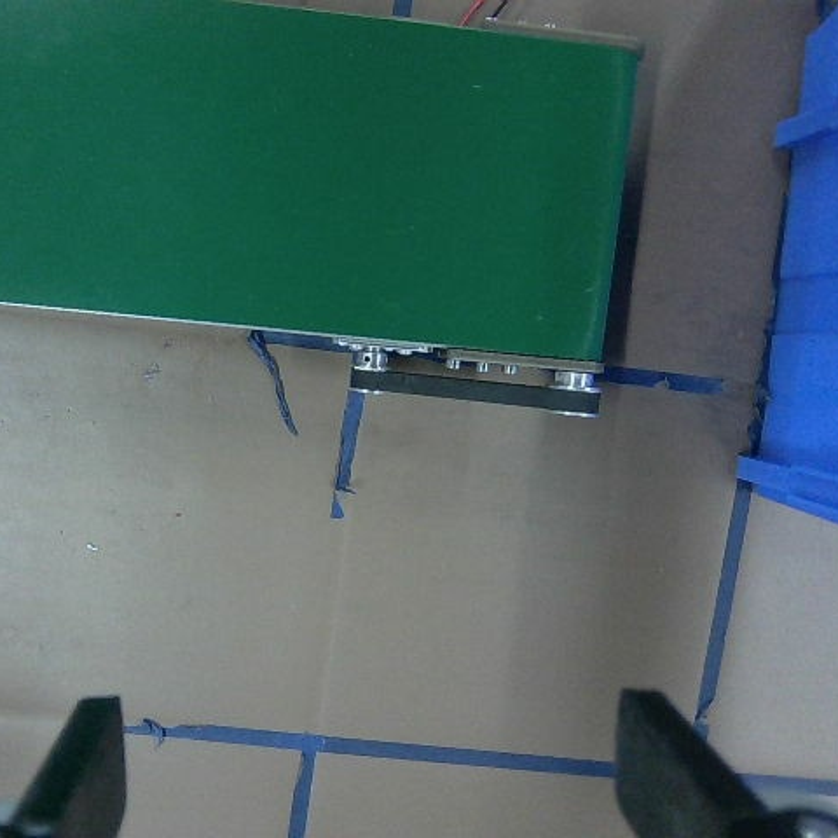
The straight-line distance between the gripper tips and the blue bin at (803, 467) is 37.0cm.
